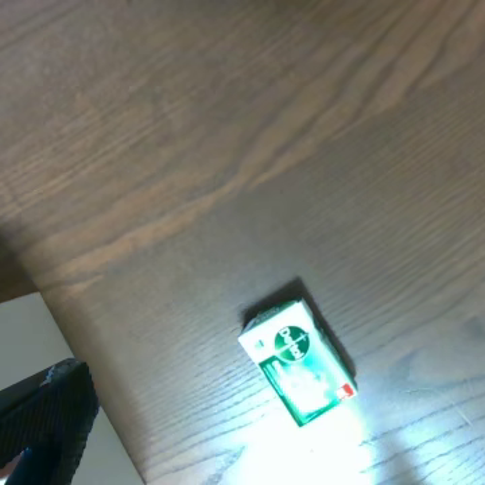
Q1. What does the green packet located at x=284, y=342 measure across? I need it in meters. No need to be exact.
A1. 0.05

